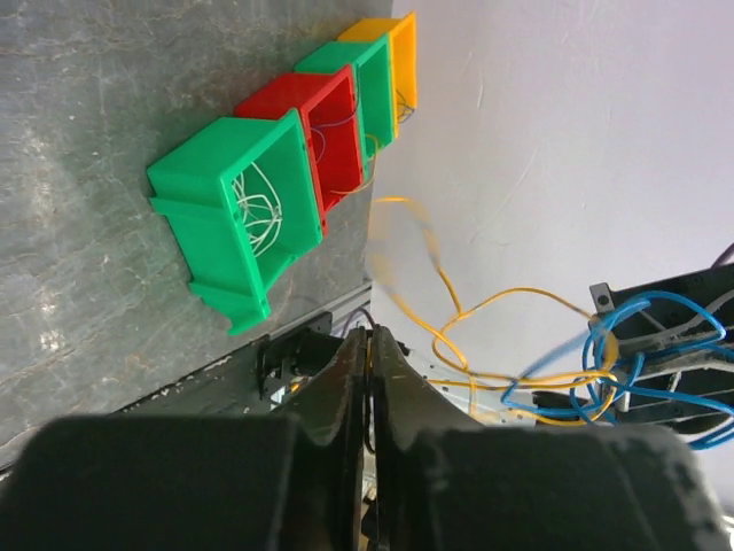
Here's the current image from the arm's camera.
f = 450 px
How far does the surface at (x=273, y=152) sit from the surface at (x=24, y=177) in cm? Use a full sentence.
The actual distance between the surface at (x=24, y=177) and the surface at (x=273, y=152) is close to 19.5 centimetres.
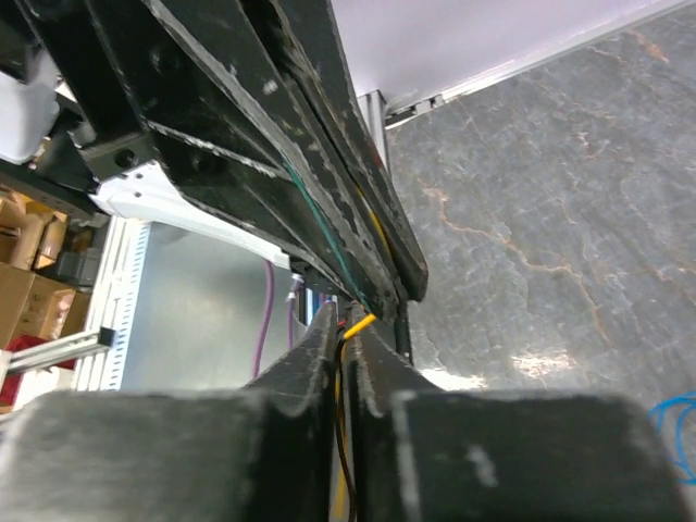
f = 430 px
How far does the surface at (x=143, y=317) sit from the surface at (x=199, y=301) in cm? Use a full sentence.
The actual distance between the surface at (x=199, y=301) and the surface at (x=143, y=317) is close to 12.2 centimetres.
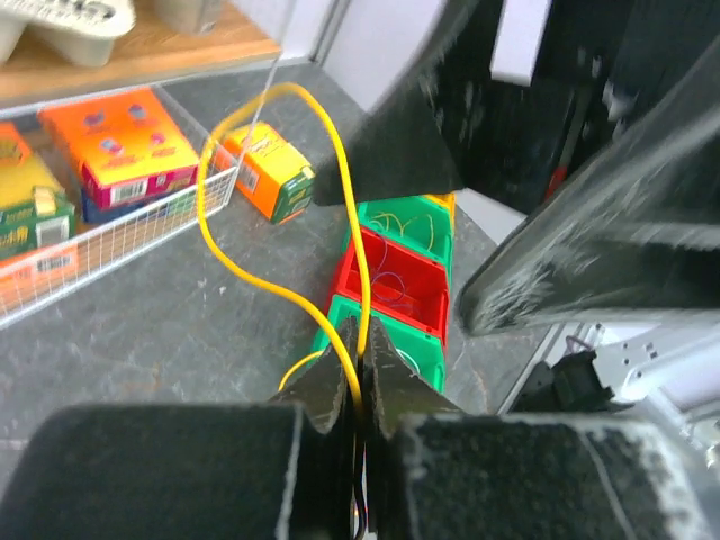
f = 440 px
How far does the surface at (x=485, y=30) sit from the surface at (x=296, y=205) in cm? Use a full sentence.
The actual distance between the surface at (x=296, y=205) and the surface at (x=485, y=30) is close to 47.1 centimetres.
